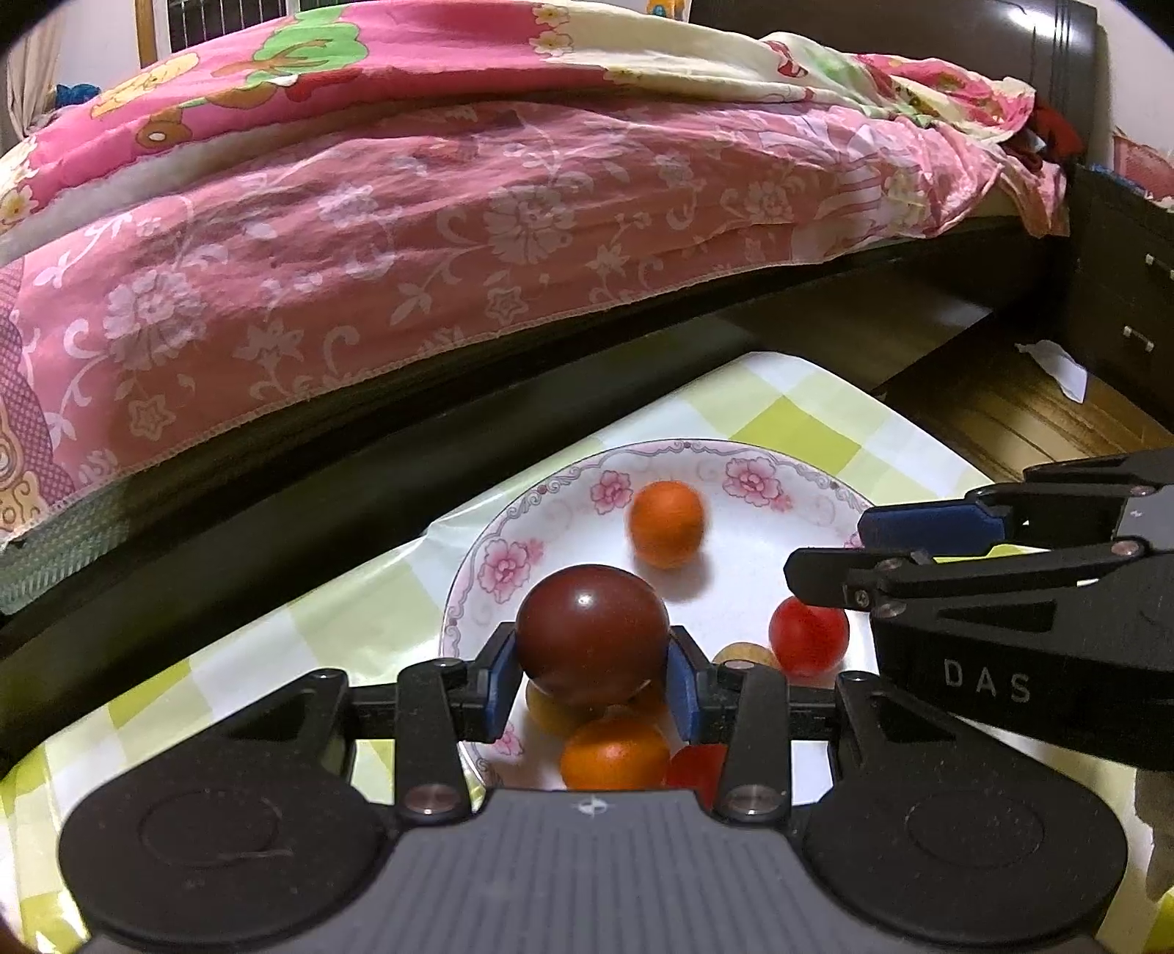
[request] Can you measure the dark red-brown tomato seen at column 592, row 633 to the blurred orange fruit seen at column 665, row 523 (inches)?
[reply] Straight line: 3.3 in.
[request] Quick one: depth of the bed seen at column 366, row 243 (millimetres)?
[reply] 180 mm, roughly.
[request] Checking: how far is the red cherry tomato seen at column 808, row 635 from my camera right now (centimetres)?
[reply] About 17.1 cm from the camera.
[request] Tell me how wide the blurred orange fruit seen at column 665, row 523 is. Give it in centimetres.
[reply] 3.1 cm wide.
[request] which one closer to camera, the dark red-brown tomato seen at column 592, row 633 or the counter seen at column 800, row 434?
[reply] Going with the dark red-brown tomato.
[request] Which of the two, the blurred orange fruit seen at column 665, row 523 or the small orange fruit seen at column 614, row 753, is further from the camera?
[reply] The farther one is the blurred orange fruit.
